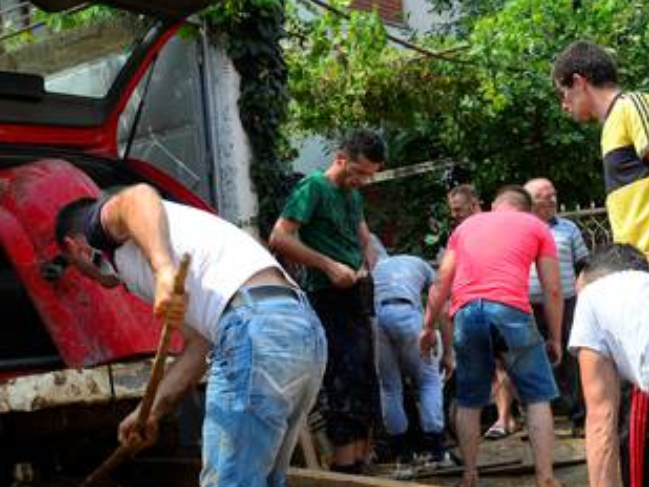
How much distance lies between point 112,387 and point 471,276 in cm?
234

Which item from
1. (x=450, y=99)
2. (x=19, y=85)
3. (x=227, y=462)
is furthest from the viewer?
(x=450, y=99)

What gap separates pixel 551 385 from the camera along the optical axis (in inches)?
239

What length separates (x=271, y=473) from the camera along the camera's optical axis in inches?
154

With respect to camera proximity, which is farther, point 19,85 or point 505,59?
point 505,59

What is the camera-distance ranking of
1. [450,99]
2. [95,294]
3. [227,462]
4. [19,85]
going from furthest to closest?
[450,99] > [19,85] > [95,294] > [227,462]

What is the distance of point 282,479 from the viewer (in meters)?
3.98

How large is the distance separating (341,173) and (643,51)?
7.68 metres

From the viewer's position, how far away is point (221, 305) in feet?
11.7

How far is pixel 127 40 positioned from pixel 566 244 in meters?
3.53

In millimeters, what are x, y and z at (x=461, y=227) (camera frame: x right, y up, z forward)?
(724, 80, 6385)

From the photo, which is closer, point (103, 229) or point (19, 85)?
point (103, 229)

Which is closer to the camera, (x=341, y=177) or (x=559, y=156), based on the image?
(x=341, y=177)

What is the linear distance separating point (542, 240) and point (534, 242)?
0.07 m

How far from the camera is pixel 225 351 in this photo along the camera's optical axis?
349cm

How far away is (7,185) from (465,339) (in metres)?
2.55

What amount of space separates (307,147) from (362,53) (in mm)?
3890

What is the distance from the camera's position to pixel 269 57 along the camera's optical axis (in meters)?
8.09

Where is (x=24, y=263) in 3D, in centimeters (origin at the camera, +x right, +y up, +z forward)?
(-120, -8, 460)

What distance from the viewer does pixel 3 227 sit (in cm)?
465

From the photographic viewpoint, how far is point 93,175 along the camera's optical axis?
5672 mm

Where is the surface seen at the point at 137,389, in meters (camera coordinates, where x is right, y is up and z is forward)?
(-0.73, -0.57, 4.50)

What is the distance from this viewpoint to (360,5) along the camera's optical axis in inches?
621
